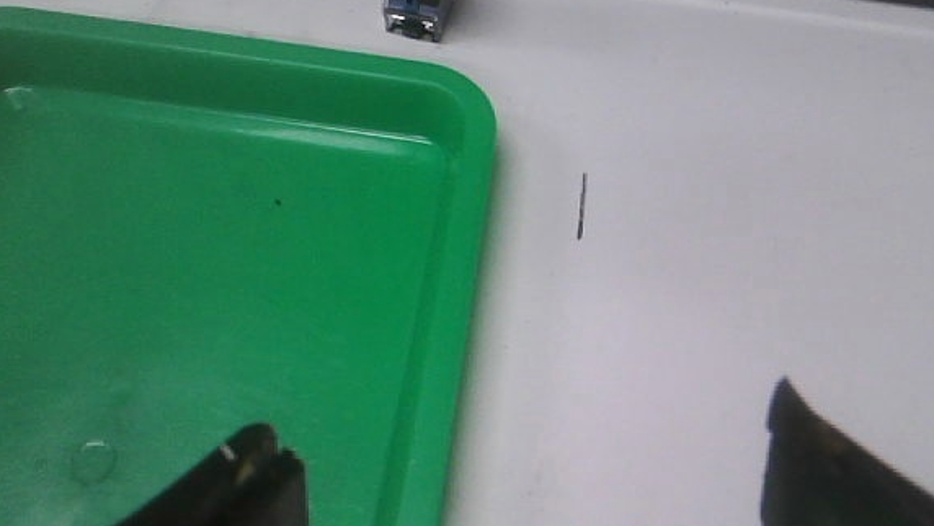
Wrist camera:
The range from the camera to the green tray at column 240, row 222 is 35.9 cm.
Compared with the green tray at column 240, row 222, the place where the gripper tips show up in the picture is lower.
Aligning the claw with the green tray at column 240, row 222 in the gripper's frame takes 12.6 cm to the left and 4.1 cm down.
